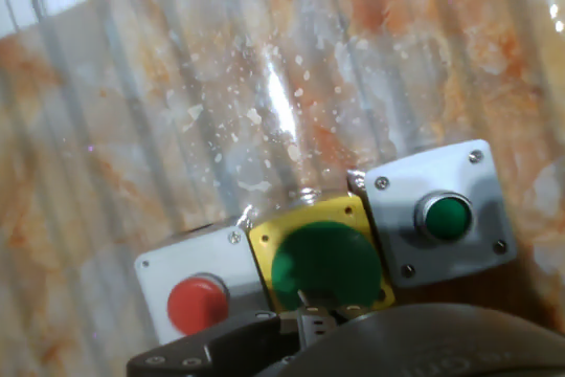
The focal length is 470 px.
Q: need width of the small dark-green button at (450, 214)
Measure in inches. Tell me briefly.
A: Approximately 0.9 inches.
